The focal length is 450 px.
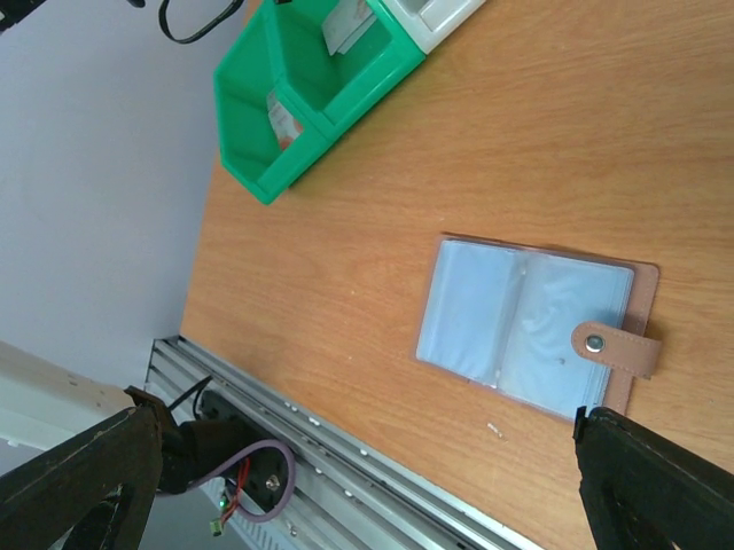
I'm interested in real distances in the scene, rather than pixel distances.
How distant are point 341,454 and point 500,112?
325mm

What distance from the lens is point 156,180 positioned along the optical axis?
2.314ft

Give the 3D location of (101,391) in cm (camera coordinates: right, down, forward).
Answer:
(-23.3, 10.6, 39.7)

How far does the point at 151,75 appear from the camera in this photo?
0.677m

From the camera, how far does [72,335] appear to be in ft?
2.190

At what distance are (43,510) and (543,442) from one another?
282mm

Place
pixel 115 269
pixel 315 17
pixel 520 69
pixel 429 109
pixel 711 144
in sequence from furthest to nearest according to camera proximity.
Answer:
1. pixel 115 269
2. pixel 315 17
3. pixel 429 109
4. pixel 520 69
5. pixel 711 144

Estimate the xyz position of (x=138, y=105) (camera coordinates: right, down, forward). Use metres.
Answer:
(-0.339, -0.249, 0.671)

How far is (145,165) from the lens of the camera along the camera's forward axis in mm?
691

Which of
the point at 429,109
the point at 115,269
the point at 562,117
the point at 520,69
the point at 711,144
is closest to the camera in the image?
the point at 711,144

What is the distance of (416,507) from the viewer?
1.142 feet

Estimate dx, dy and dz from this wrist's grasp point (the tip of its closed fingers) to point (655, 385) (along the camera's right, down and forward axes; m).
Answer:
(0.160, 0.029, 0.150)

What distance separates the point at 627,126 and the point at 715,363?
0.145 m

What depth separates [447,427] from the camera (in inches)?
13.18

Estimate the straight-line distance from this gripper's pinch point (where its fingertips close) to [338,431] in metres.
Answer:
0.343

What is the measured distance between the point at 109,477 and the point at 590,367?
0.259m

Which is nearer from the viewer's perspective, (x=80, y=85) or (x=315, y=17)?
(x=315, y=17)

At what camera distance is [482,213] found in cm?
34.0

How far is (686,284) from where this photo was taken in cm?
24.1

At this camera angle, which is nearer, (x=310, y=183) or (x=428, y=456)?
(x=428, y=456)

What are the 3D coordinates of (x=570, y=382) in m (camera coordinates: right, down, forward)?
(0.125, 0.067, 0.271)

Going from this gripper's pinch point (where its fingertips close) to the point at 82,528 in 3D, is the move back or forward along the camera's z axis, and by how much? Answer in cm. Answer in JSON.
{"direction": "back", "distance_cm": 1.7}

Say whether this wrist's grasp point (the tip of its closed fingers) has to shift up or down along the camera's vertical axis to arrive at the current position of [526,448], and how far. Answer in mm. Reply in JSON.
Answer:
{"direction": "down", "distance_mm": 81}

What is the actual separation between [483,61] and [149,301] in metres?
0.619

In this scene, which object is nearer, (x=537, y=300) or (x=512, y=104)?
(x=537, y=300)

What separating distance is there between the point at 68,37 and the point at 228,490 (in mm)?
623

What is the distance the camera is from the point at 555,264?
290 mm
